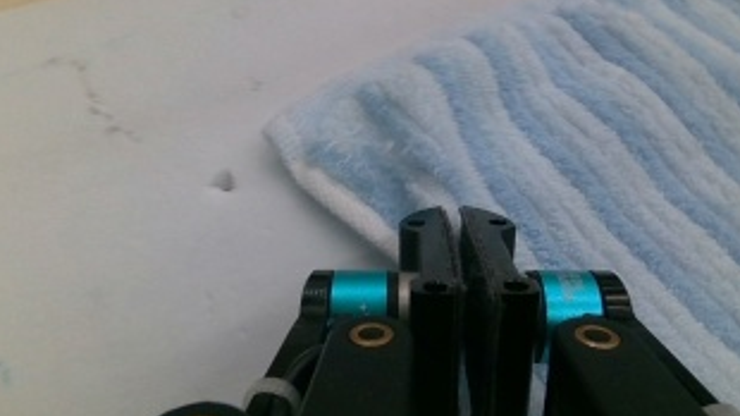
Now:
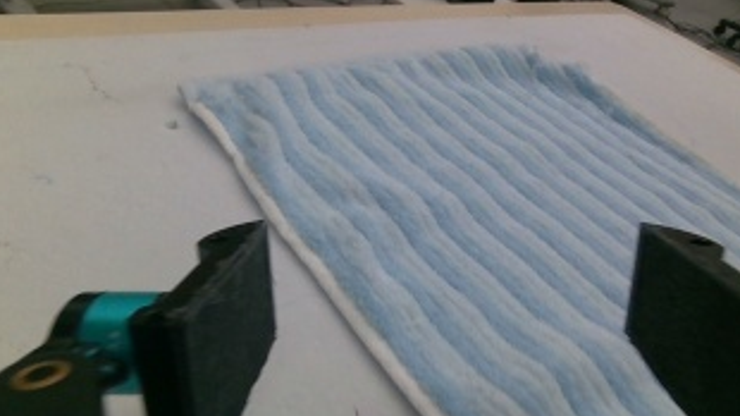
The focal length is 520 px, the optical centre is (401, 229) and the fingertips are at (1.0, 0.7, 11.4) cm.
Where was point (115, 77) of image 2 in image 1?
[129, 78]
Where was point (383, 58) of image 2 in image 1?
out of view
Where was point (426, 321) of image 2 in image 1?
out of view
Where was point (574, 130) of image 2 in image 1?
out of view
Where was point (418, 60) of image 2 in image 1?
out of view
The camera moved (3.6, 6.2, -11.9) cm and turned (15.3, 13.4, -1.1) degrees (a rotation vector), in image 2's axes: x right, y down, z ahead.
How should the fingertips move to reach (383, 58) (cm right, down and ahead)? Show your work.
Match in image 1: out of view, so can't triangulate
Estimated depth ≈ 33.8 cm
Right of the camera = (x − centre x) × depth ÷ focal length = (383 − 401) × 33.8 ÷ 520 = -1.2 cm
Down from the camera = (y − centre y) × depth ÷ focal length = (58 − 229) × 33.8 ÷ 520 = -11.1 cm
Offset = (right, down, depth) − fingertips = (-1.2, -11.1, 33.8) − (1.0, 0.7, 11.4) = (-2.2, -11.8, 22.4) cm
Between the fingers? no
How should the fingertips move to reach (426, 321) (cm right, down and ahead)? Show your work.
Match in image 1: out of view, so can't triangulate
Estimated depth ≈ 18.4 cm
Right of the camera = (x − centre x) × depth ÷ focal length = (426 − 401) × 18.4 ÷ 520 = 0.9 cm
Down from the camera = (y − centre y) × depth ÷ focal length = (321 − 229) × 18.4 ÷ 520 = 3.3 cm
Offset = (right, down, depth) − fingertips = (0.9, 3.3, 18.4) − (1.0, 0.7, 11.4) = (-0.1, 2.6, 7.0) cm
Between the fingers? no
